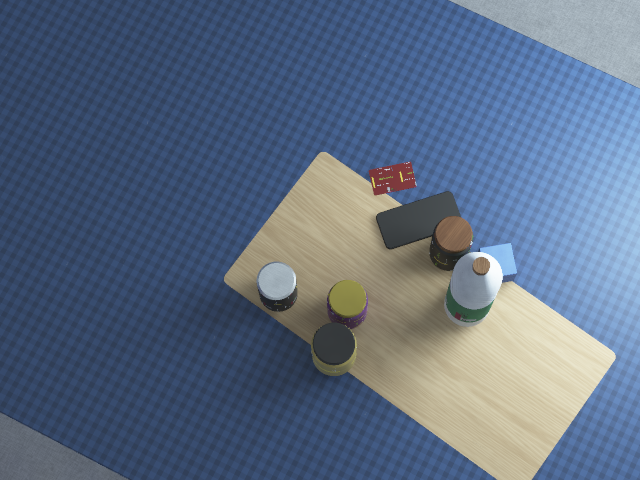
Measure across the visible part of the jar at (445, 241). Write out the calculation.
True span ≈ 7.2 cm
Opposite edges: (432, 237), (469, 249)
Apparent span = √((469 − 432)² + (249 − 237)²) = 39 px
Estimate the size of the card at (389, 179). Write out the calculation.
True span ≈ 8.5 cm
Opposite edges: (371, 183), (413, 174)
Apparent span = √((413 − 371)² + (183 − 174)²) = 43 px
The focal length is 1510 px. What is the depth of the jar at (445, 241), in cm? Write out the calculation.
Distance from the camera = focal length × true span ÷ apparent span = 1510 × 7.2 ÷ 39 = 278.8 cm
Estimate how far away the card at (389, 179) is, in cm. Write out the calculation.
Distance from the camera = focal length × true span ÷ apparent span = 1510 × 8.5 ÷ 43 = 298.5 cm
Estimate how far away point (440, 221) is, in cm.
280.7
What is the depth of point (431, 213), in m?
2.95
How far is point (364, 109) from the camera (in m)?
3.02
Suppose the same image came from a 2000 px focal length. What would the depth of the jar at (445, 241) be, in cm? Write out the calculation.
Distance from the camera = focal length × true span ÷ apparent span = 2000 × 7.2 ÷ 39 = 369.2 cm
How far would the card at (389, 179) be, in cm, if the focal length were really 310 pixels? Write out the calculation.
Distance from the camera = focal length × true span ÷ apparent span = 310 × 8.5 ÷ 43 = 61.3 cm
